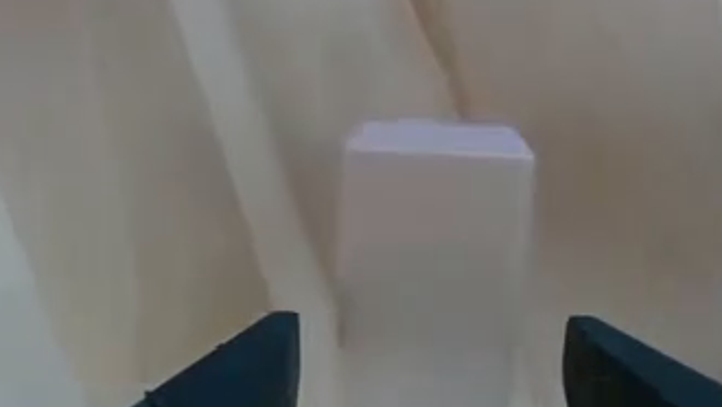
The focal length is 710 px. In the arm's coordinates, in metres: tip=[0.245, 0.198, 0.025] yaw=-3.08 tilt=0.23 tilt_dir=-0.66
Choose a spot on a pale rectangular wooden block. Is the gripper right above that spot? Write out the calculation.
Pale rectangular wooden block: at (434, 292)
Spot straight below the gripper: (441, 318)
Gap right in the picture ≈ -0.002 m
Gap up in the picture ≈ 0.004 m
Picture right, in the arm's axes = (cos(yaw), sin(yaw)) = (cos(-3.08), sin(-3.08)) = (-0.998, -0.062)
Picture up, in the arm's axes = (-sin(yaw), cos(yaw)) = (0.062, -0.998)
Move = gap right × picture right + gap up × picture up = -0.002 × (-0.998, -0.062) + 0.004 × (0.062, -0.998) = (0.002, -0.004) m
Target = tip + move = (0.245, 0.198) + (0.002, -0.004) = (0.247, 0.194) m
Length of the move = √(0.002² + (-0.004)²) = 0.004 m
Lined up (within 0.02 m)? 0.004 < 0.02, so yes
